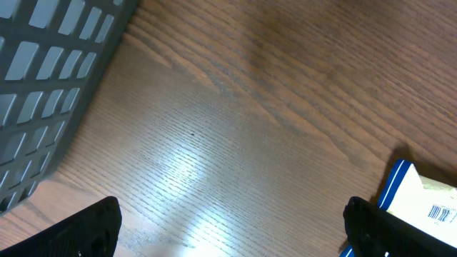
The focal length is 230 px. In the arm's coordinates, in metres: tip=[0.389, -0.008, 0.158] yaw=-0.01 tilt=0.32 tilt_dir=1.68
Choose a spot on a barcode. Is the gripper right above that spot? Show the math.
Barcode: at (441, 213)
Going straight down, the gripper lands at: (234, 138)
Error right in the picture ~ 0.235 m
Error up in the picture ~ -0.080 m
Picture right, in the arm's axes = (cos(yaw), sin(yaw)) = (cos(-0.01), sin(-0.01)) = (1.000, -0.010)
Picture up, in the arm's axes = (-sin(yaw), cos(yaw)) = (0.010, 1.000)
Move = error right * picture right + error up * picture up = 0.235 * (1.000, -0.010) + (-0.080) * (0.010, 1.000) = (0.234, -0.082) m
Target = tip + move = (0.389, -0.008) + (0.234, -0.082) = (0.623, -0.090) m
Distance to move = sqrt(0.234**2 + (-0.082)**2) = 0.248 m
Lined up (within 0.02 m)? 0.248 >= 0.02, so no
